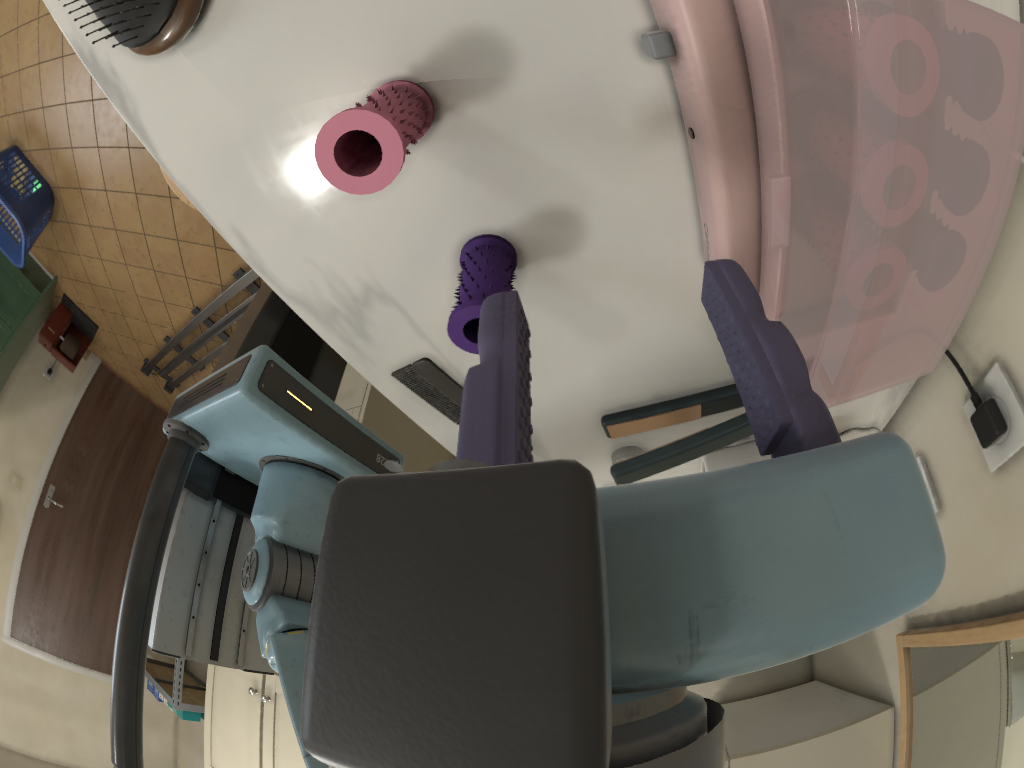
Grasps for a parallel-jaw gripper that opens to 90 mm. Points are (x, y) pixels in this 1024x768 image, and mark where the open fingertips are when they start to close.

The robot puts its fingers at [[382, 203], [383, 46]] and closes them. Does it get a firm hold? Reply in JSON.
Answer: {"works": true}

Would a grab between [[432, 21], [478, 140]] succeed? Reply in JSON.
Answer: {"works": false, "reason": "misses"}

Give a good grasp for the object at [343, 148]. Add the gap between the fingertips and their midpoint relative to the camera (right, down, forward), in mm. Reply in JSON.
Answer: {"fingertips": [[335, 87], [428, 172]], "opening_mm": 57, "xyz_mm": [-53, -105, 131]}

